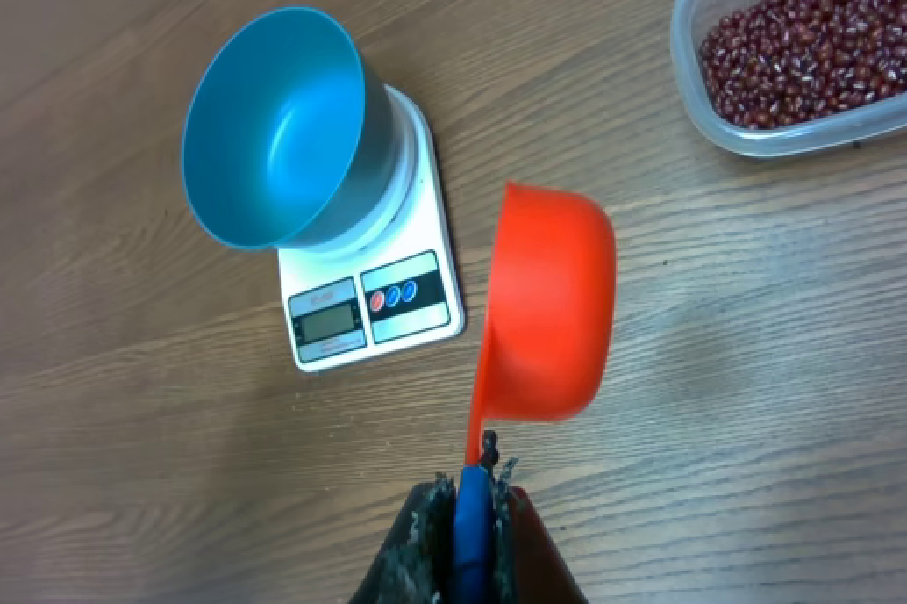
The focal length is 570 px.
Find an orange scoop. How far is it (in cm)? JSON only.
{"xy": [551, 288], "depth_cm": 12.2}
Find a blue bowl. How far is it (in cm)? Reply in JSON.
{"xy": [290, 139], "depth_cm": 45.6}
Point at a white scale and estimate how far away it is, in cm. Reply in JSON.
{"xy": [369, 283], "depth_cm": 42.9}
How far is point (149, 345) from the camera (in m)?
0.563
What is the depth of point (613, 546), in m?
0.350
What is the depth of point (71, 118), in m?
0.677
